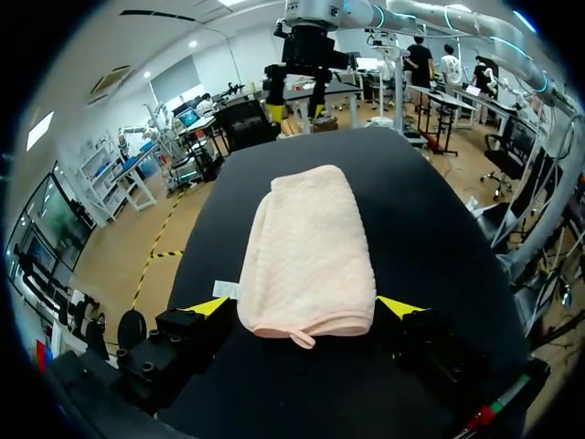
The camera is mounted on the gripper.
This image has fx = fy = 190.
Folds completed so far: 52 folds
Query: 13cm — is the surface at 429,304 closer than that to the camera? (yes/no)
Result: No.
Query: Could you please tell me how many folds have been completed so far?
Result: So far, 52 folds have been completed.
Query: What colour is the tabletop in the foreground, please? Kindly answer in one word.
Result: Black
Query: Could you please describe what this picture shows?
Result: A wide-angle view of a busy robotics lab shows a folded, pale pink towel on a black table between two dark grippers with yellow tips, with a robot arm overhead and people in the background.
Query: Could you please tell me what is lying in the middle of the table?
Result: It is a folded towel.
